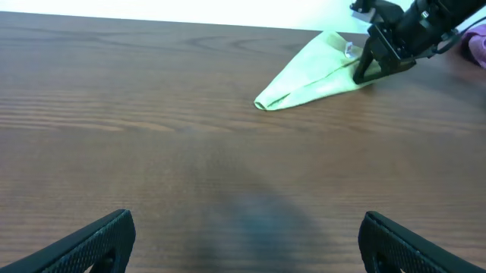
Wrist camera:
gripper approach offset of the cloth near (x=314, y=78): 34 centimeters
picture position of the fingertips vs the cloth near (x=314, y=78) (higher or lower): lower
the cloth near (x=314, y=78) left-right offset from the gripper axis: 11 centimeters right
